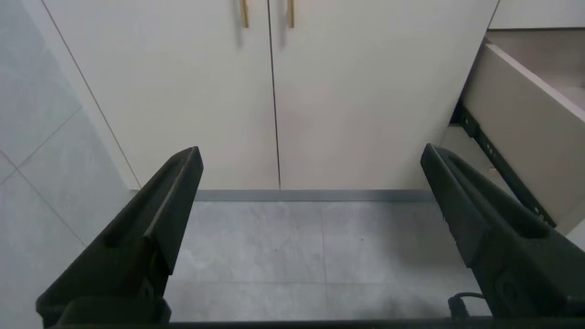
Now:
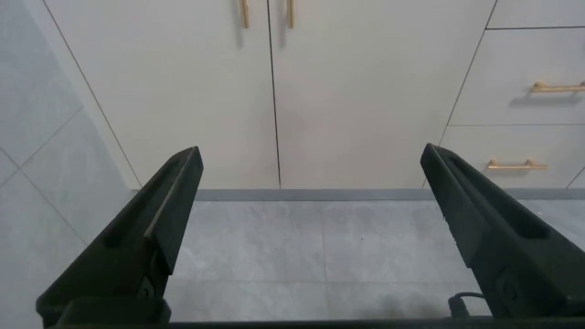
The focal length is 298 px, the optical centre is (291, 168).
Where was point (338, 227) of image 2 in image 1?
[338, 227]
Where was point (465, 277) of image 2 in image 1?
[465, 277]
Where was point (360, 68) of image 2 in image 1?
[361, 68]
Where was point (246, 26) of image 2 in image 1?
[246, 26]
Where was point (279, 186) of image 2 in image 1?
[278, 187]
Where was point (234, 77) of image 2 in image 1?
[234, 77]
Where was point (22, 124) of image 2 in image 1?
[20, 124]
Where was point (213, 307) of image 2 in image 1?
[212, 308]
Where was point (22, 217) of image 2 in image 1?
[19, 217]
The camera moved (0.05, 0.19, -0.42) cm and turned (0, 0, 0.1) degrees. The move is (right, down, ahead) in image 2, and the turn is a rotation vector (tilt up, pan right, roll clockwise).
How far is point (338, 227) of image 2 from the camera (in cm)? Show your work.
In image 1: (338, 227)
Lens distortion: small
With the camera's turn undone = (338, 227) rotated by (0, 0, -0.1) degrees = (338, 227)
Disparity in x = 338 − 338 = 0 px, too small to triangulate
Depth by eye ≈ 93.2 cm
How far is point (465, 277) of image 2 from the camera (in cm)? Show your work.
In image 1: (465, 277)
Lens distortion: small
With the camera's turn undone = (465, 277) rotated by (0, 0, -0.1) degrees = (465, 277)
Disparity in x = 465 − 465 = 0 px, too small to triangulate
Depth by eye ≈ 80.6 cm
